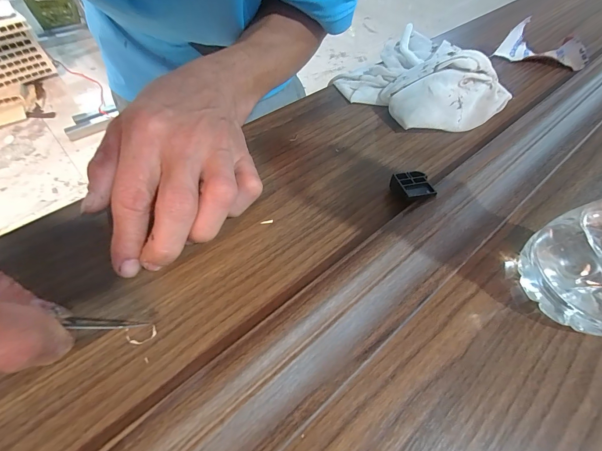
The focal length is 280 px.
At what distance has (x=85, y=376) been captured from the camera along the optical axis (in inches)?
5.28

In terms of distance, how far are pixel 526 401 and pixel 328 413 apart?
9.3 cm

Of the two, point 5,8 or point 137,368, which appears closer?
point 137,368

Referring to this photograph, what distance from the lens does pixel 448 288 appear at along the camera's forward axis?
158 millimetres

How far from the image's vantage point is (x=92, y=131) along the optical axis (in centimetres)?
164.2

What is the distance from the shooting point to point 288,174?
0.211 m

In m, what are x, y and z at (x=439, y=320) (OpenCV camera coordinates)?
(0.075, 0.051, 0.149)

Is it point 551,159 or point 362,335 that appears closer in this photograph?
point 362,335

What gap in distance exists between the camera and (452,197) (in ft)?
0.597

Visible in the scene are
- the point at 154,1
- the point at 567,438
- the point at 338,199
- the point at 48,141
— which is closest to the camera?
the point at 567,438

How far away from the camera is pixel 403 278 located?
0.513 ft

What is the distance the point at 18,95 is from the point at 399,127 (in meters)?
2.670

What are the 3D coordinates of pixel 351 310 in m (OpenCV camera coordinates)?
(0.026, 0.044, 0.144)

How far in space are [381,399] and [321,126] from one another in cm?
20.8

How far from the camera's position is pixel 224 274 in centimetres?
16.5

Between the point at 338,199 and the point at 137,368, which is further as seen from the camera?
the point at 338,199

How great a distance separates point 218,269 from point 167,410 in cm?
7.2

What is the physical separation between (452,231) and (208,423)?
165 mm

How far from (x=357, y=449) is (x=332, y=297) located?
64 millimetres

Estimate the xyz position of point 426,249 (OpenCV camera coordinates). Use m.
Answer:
(0.075, 0.014, 0.165)

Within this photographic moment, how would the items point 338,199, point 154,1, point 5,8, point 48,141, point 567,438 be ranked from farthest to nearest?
point 5,8 → point 48,141 → point 154,1 → point 338,199 → point 567,438

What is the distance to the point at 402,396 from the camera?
5.08 inches

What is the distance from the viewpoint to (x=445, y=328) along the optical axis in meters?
0.146
